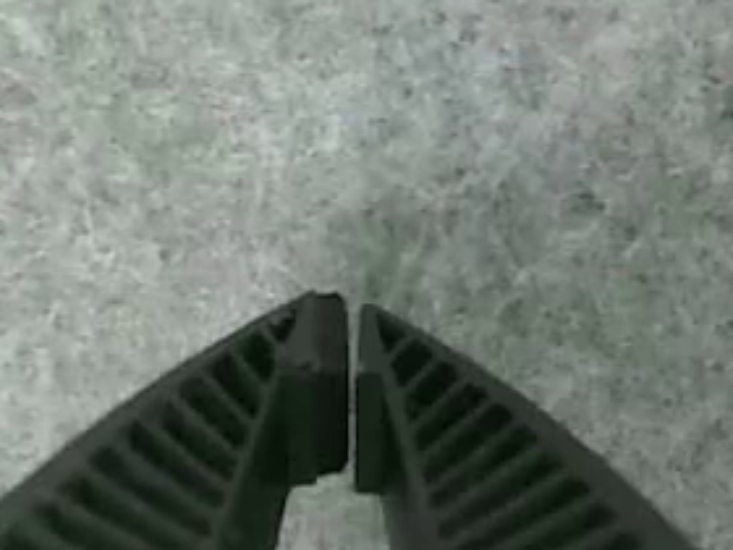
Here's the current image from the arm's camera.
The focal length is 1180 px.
- What depth does the camera see the spot at pixel column 700, row 299 at? I need it in inches.
= 5
- For this image, determine the depth of the spot at pixel column 11, row 530. I need it in inches.
= 4
- How far into the scene is the spot at pixel column 451, row 425, counting from the camera? I need it in inches.
= 4
- Now find how far the spot at pixel column 45, row 315 is from the spot at pixel column 451, row 425. I need it in inches.
= 2
- depth from camera for the spot at pixel column 45, row 315
I need it in inches.
= 6
- How far is the spot at pixel column 671, row 375 located from the spot at pixel column 11, row 530? I need it in inches.
= 3
- Which is nearest the camera out of the spot at pixel column 671, row 375 and the spot at pixel column 116, row 451?
= spot at pixel column 116, row 451
- How far away does the spot at pixel column 503, row 37 sit from the point where this was shot? I need it in inches.
= 5
